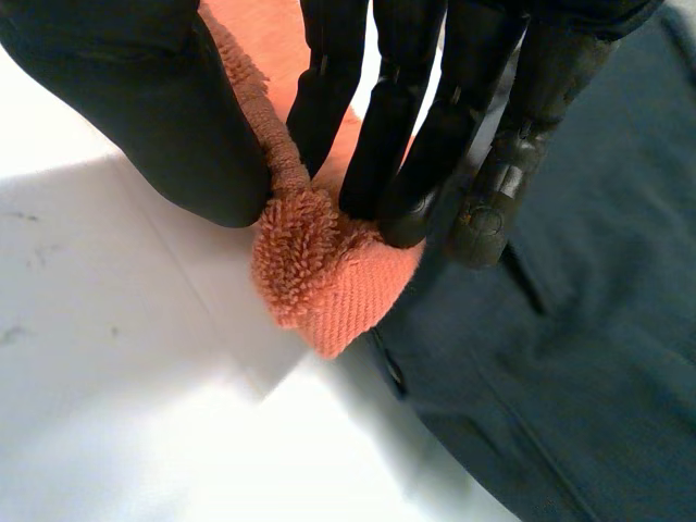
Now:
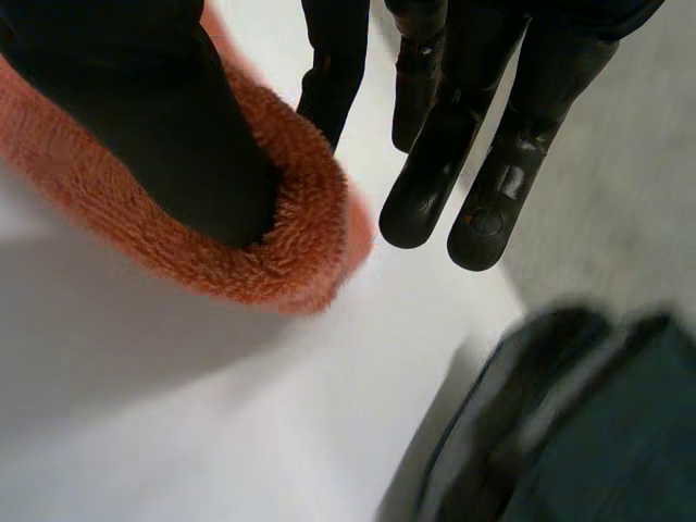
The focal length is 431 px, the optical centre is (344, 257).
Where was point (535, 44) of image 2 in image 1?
on the gripper
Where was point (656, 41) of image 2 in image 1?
out of view
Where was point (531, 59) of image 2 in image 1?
on the gripper
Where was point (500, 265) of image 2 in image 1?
hidden
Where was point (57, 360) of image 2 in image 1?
out of view
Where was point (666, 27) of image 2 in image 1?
out of view
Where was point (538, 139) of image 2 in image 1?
on the gripper
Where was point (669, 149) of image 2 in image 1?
out of view
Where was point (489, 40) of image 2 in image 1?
on the gripper
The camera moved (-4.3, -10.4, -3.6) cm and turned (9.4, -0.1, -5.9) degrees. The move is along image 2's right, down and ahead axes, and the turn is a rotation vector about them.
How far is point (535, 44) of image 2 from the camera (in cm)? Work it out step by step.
Same point in image 1: it moves with the camera, so can't triangulate
Depth by eye ≈ 10.0 cm
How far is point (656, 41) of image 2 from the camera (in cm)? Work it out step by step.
Same point in image 1: out of view, so can't triangulate
Depth by eye ≈ 51.8 cm
